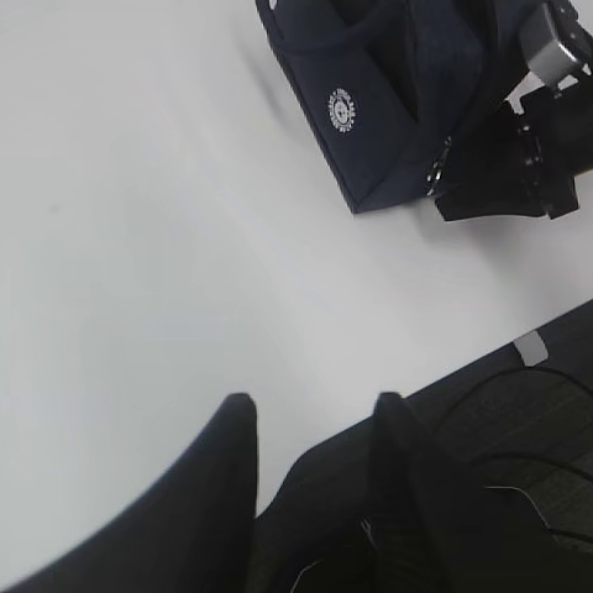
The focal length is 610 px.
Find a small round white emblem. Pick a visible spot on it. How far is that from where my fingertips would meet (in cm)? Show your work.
Where the fingertips would meet: at (317, 455), depth ≈ 12.0 cm
Small round white emblem: at (341, 108), depth ≈ 50.0 cm
Ahead = object depth - fingertip depth = 50.0 - 12.0 = 38.0 cm
Right of the fingertips ≈ 2.8 cm
Down from the fingertips ≈ -17.3 cm
Straight-line distance = √(ahead² + right² + down²) = √(38.0² + 2.8² + (-17.3)²) = 41.8 cm
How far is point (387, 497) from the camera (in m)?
0.103
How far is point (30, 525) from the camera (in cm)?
43.1
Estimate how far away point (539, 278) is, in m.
0.550
